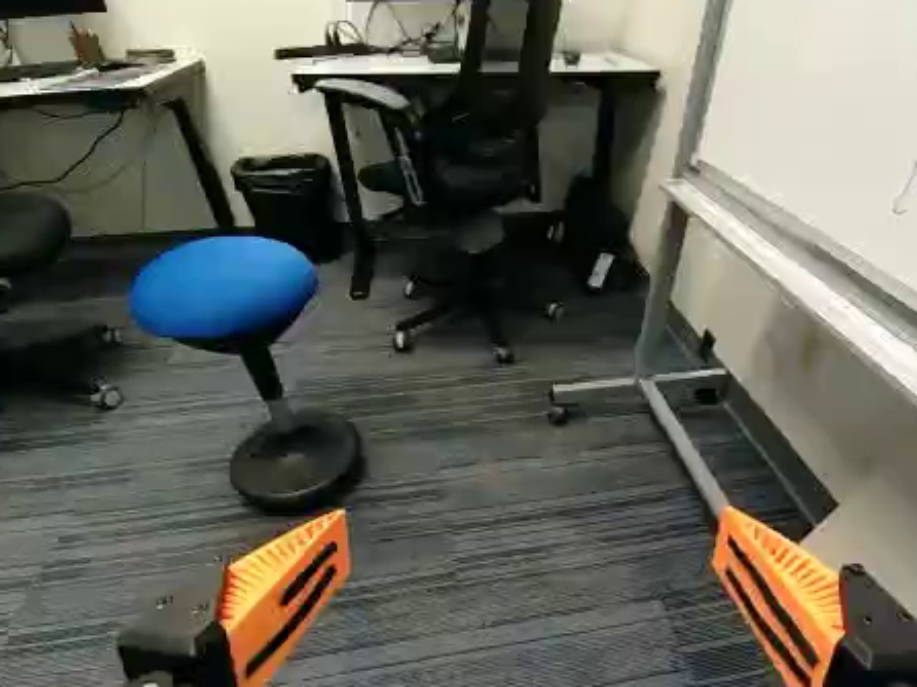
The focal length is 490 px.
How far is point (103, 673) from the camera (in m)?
0.917
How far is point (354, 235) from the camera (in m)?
2.210
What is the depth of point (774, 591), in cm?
14.0
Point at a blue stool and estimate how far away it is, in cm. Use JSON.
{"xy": [221, 293], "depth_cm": 84.4}
